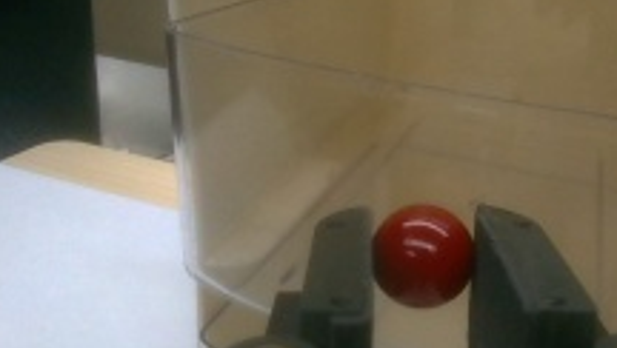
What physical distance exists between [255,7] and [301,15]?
28 millimetres

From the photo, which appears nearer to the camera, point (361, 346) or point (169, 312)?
point (361, 346)

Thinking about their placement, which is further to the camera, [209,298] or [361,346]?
[209,298]

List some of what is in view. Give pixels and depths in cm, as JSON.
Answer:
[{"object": "shiny red knob", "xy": [421, 255], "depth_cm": 10.1}]

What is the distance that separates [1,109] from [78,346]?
985 millimetres

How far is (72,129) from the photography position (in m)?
1.270

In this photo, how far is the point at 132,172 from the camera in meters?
0.487

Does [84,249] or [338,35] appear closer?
[338,35]

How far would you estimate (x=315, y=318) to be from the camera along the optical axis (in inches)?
2.87

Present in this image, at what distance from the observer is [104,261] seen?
0.341 metres

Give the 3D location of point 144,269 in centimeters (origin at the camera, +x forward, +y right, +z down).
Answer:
(33.4, -8.6, 5.1)

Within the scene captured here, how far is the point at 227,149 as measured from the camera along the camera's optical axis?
157 mm

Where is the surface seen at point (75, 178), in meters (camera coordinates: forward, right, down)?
(0.474, -0.169, 0.004)

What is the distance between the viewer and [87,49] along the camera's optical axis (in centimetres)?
125.2

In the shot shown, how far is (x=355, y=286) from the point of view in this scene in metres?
0.079

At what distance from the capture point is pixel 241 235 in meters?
0.169

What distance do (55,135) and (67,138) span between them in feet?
0.094

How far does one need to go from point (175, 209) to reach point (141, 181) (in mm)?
69
